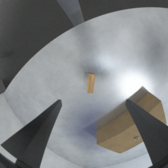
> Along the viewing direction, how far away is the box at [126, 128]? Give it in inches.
About 7.4 inches.
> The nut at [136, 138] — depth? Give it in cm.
About 18.8 centimetres.
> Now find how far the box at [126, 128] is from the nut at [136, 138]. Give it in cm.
About 7.9 centimetres.
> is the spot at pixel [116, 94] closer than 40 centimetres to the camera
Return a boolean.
True
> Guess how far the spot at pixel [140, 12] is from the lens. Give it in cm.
About 13.1 centimetres.
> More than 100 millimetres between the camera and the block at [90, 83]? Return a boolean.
True
